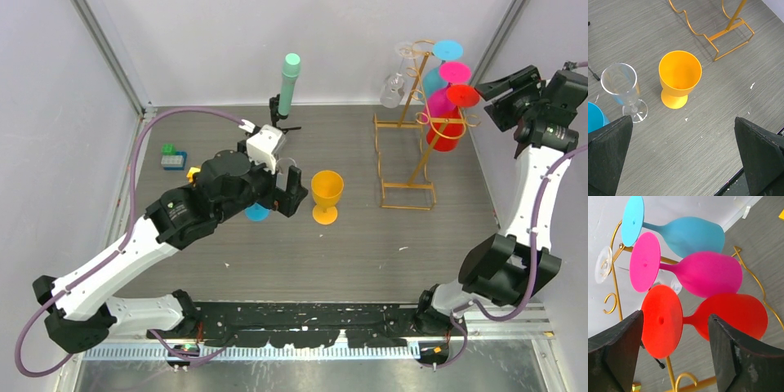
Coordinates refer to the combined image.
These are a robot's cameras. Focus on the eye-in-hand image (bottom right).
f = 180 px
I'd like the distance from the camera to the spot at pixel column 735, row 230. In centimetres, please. Close to 52.3 centimetres.
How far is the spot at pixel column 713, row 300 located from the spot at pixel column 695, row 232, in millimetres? ~128 millimetres
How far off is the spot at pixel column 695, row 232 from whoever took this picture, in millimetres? Around 292 millimetres.
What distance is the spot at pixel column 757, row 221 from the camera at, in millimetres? 478 millimetres.
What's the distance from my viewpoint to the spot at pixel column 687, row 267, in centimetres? It's roughly 25.7 centimetres from the lens.
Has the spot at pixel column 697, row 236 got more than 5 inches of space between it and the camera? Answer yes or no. yes
